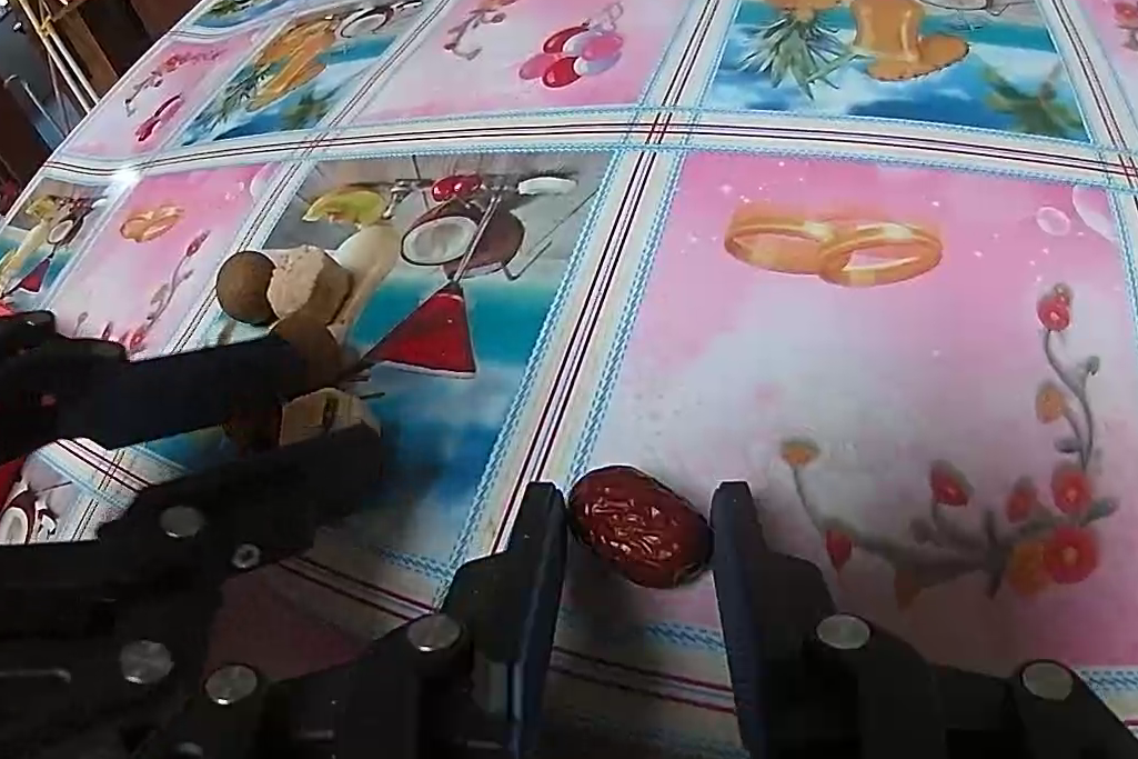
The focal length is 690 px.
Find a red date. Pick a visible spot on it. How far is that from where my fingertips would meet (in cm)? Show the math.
Where the fingertips would meet: pixel (642, 514), depth: about 12.9 cm
Red date: pixel (630, 519), depth: about 11.7 cm
Ahead = object depth - fingertip depth = 11.7 - 12.9 = -1.2 cm
Right of the fingertips: about -0.2 cm
Down from the fingertips: about -0.3 cm
Distance = sqrt(ahead^2 + right^2 + down^2) = sqrt((-1.2)^2 + (-0.2)^2 + (-0.3)^2) = 1.3 cm
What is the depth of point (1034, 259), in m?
0.149
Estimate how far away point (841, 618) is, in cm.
8.0
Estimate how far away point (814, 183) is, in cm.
17.8
